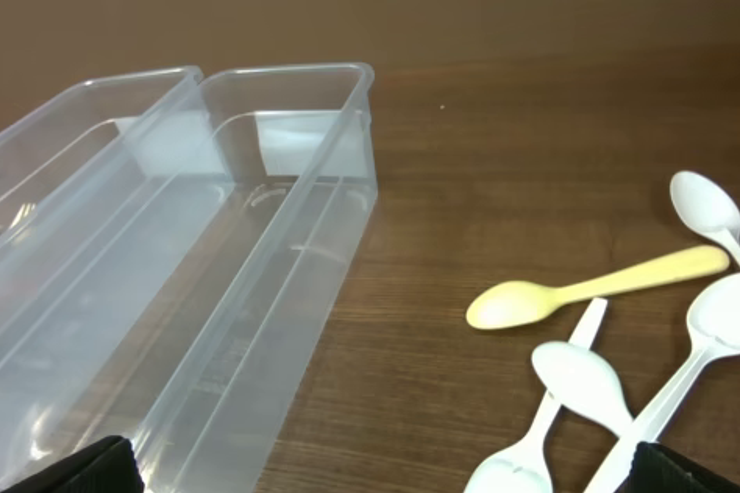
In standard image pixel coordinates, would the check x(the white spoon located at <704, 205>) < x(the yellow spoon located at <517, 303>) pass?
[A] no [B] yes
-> A
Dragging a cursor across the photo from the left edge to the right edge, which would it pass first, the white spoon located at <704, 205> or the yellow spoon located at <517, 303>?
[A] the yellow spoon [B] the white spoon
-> A
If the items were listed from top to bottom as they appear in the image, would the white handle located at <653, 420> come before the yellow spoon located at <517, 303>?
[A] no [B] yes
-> A
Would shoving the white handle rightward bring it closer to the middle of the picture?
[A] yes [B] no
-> B
